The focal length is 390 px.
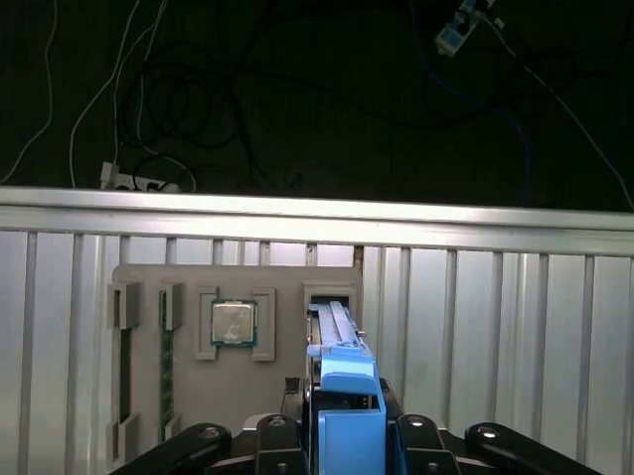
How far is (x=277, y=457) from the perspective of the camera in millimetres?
92

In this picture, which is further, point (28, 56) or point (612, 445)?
point (28, 56)

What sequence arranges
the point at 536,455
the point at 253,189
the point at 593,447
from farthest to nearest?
the point at 253,189
the point at 593,447
the point at 536,455

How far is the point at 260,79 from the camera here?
117.7cm

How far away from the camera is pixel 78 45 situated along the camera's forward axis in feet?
3.91

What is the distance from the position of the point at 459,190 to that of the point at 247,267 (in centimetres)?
99.8

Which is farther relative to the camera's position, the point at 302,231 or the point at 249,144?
the point at 249,144

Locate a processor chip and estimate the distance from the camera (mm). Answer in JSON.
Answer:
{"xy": [235, 323], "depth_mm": 312}

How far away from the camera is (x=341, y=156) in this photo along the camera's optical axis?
1.18m

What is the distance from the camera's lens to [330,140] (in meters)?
1.18

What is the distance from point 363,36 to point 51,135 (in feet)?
3.25

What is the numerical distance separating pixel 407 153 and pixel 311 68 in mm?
385

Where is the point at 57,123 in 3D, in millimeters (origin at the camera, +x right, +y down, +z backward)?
(-791, -347, -1189)

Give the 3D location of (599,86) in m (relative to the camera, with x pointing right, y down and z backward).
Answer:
(0.857, -0.457, -1.183)

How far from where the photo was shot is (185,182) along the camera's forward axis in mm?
1179

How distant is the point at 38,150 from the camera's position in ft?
3.89

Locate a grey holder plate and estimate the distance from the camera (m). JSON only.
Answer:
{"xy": [138, 281], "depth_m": 0.322}

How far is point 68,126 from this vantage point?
1188mm

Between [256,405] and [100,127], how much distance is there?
1156mm
